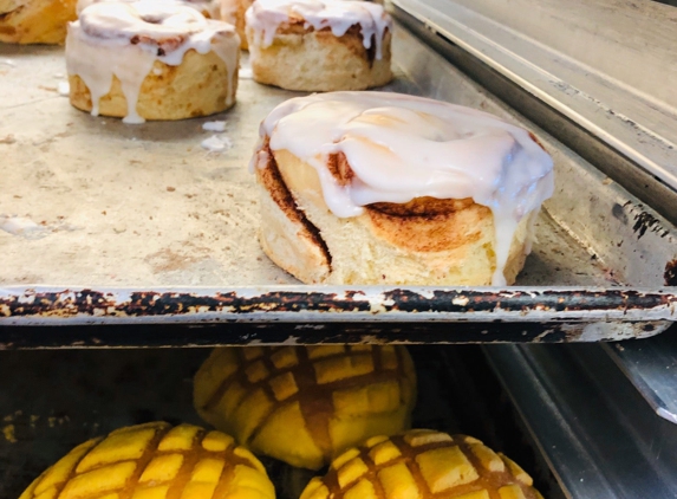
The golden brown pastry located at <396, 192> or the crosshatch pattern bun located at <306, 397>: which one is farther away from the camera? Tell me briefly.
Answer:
The crosshatch pattern bun.
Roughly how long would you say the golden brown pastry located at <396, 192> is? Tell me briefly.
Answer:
112 millimetres or so.
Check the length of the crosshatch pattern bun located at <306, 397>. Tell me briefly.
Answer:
I'd say 103 millimetres.
